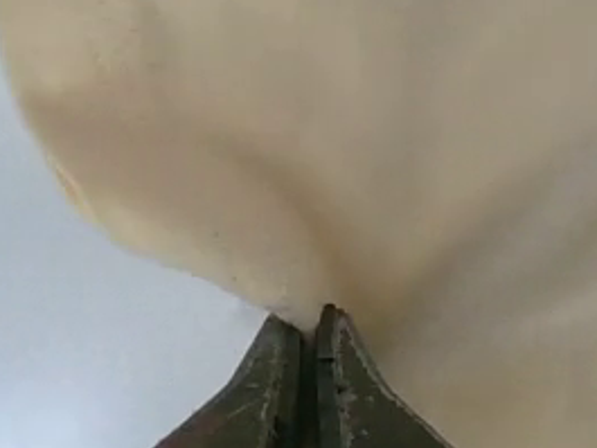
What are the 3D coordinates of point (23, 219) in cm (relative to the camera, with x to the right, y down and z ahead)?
(-4.9, -0.1, 16.0)

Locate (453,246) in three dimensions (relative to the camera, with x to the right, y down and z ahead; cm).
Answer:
(2.6, 0.4, 14.8)

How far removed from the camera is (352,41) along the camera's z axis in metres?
0.14

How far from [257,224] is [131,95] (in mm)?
29

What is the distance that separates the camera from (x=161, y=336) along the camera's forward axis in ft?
0.56

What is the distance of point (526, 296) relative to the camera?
152 millimetres

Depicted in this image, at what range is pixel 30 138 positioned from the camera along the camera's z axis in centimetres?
15.1

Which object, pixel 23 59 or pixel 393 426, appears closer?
pixel 393 426

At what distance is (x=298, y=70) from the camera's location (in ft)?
0.45

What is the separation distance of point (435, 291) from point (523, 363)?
0.02 meters

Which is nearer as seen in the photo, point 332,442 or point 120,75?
point 332,442

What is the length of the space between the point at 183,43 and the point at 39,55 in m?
0.02

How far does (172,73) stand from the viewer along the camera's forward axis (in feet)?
0.46

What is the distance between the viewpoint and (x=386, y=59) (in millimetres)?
136

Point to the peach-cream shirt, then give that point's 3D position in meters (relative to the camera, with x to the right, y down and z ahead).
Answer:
(562,70), at (0.042, -0.024, 0.137)

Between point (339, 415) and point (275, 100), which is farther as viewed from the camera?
point (275, 100)

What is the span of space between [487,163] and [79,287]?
78 mm

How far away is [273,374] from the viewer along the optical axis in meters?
0.11
